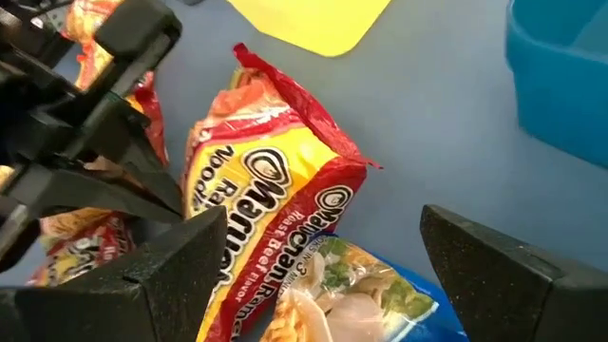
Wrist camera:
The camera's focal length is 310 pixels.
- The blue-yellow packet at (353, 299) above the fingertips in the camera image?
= no
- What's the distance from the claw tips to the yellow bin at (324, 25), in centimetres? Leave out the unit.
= 15.9
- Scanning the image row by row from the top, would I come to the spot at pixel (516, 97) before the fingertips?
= yes
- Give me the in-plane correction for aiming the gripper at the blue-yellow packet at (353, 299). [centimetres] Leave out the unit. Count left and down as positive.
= -0.8, 2.9
